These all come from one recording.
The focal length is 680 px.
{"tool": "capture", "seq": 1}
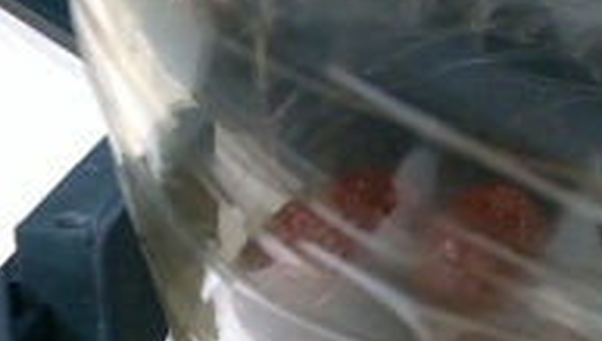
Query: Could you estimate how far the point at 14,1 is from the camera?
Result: 27.3 centimeters
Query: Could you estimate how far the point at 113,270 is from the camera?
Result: 7.4 centimeters
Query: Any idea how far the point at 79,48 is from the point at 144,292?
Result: 19.1 centimeters
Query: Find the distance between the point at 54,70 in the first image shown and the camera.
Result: 26.5 centimeters
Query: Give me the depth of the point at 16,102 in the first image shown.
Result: 25.3 centimeters
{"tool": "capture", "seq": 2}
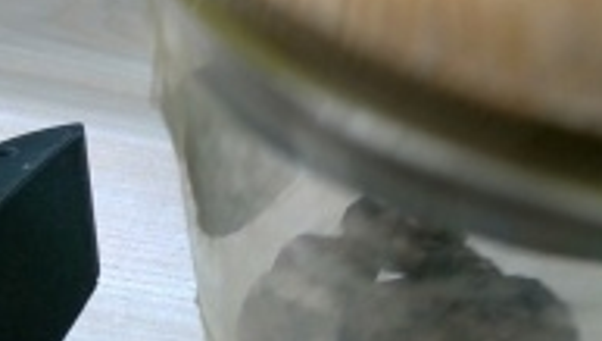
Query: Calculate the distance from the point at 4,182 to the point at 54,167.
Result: 0.7 centimeters
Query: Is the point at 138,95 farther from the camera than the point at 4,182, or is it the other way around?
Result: the point at 138,95
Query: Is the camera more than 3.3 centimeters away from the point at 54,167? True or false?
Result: true
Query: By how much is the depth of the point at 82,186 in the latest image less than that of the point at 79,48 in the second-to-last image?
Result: 16.7 centimeters
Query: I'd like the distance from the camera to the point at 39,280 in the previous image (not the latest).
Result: 7.3 centimeters
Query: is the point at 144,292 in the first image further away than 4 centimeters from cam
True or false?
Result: true
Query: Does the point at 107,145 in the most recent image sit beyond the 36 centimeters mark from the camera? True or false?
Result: false
